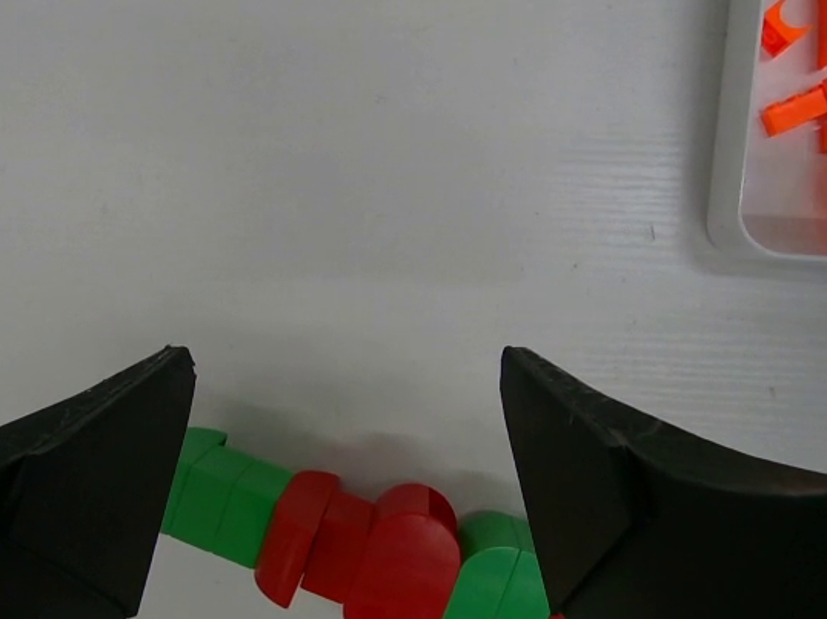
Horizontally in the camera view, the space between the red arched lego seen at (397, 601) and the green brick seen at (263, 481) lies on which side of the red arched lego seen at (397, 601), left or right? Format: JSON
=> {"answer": "left"}
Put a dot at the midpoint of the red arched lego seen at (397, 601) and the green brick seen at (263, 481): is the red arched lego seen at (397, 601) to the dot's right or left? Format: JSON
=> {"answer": "right"}
